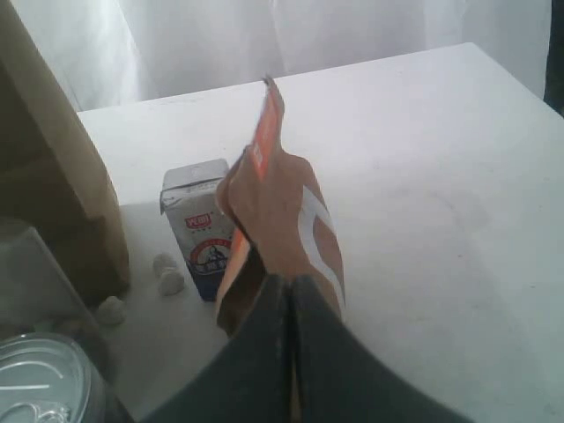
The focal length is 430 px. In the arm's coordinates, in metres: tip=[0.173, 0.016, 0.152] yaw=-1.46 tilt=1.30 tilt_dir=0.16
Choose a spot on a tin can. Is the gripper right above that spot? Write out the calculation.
Tin can: at (39, 379)
Where the gripper would land: below the picture
Offset right in the picture ≈ -0.107 m
Offset up in the picture ≈ 0.020 m
Picture right, in the arm's axes = (cos(yaw), sin(yaw)) = (cos(-1.46), sin(-1.46)) = (0.111, -0.994)
Picture up, in the arm's axes = (-sin(yaw), cos(yaw)) = (0.994, 0.111)
Move = offset right × picture right + offset up × picture up = -0.107 × (0.111, -0.994) + 0.020 × (0.994, 0.111) = (0.008, 0.109) m
Goal = tip + move = (0.173, 0.016) + (0.008, 0.109) = (0.181, 0.125) m
Length of the move = √(0.008² + 0.109²) = 0.109 m
Lined up (within 0.02 m)? 0.109 ≥ 0.02, so no
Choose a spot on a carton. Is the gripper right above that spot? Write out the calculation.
Carton: at (199, 228)
Where the gripper would land: below the picture
Offset right in the picture ≈ -0.074 m
Offset up in the picture ≈ 0.153 m
Picture right, in the arm's axes = (cos(yaw), sin(yaw)) = (cos(-1.46), sin(-1.46)) = (0.111, -0.994)
Picture up, in the arm's axes = (-sin(yaw), cos(yaw)) = (0.994, 0.111)
Move = offset right × picture right + offset up × picture up = -0.074 × (0.111, -0.994) + 0.153 × (0.994, 0.111) = (0.144, 0.091) m
Goal = tip + move = (0.173, 0.016) + (0.144, 0.091) = (0.317, 0.107) m
Length of the move = √(0.144² + 0.091²) = 0.170 m
Lined up (within 0.02 m)? 0.170 ≥ 0.02, so no
